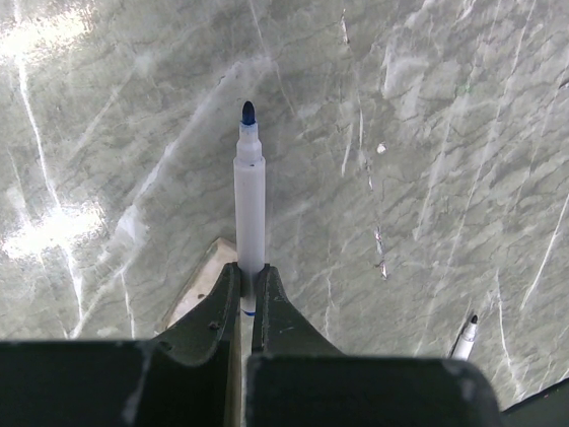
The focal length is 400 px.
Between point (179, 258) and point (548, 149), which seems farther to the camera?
point (548, 149)

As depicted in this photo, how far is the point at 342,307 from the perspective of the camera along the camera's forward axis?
0.225 meters

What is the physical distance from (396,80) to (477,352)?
0.674 ft

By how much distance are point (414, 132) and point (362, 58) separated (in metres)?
0.046

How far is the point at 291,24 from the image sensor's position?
0.161 m

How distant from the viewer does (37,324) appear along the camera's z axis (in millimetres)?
172

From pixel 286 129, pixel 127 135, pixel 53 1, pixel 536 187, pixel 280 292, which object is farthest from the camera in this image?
pixel 536 187

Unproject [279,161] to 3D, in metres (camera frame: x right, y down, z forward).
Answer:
(-0.002, -0.023, 0.181)

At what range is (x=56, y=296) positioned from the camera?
170 mm

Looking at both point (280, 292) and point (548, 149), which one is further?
point (548, 149)

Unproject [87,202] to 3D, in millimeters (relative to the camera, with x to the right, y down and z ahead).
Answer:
(-81, -5, 161)

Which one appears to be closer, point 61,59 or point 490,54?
point 61,59

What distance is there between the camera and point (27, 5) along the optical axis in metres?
0.131

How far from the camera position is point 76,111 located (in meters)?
0.147

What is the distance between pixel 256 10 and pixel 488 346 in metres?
0.266

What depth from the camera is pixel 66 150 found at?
15.1 centimetres

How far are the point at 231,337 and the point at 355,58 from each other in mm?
138

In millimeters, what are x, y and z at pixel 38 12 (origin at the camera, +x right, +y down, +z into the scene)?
(-84, -68, 133)

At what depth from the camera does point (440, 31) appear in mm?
183

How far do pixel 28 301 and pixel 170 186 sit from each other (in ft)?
0.265

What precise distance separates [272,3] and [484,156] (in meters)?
0.138

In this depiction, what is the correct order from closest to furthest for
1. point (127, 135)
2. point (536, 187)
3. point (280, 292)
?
point (280, 292) → point (127, 135) → point (536, 187)

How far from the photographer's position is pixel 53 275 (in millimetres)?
167
